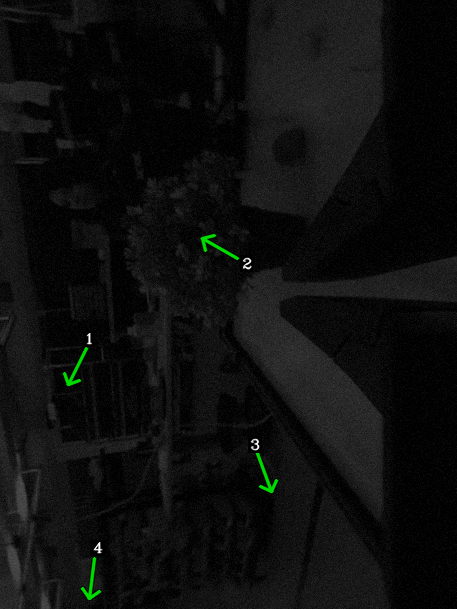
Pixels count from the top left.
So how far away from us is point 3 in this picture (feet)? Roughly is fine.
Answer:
Point 3 sits 10 ft from the camera.
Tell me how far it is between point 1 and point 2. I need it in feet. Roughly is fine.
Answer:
The segment joining point 1 and point 2 has a length of 18 ft.
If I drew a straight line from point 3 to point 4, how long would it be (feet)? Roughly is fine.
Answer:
Between point 3 and point 4, the distance is 6 ft.
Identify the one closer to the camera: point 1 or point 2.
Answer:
The nearer to the camera, of point 1 and point 2, is point 2.
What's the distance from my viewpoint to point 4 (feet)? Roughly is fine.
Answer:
Along the camera's viewing axis, point 4 is 10 ft out.
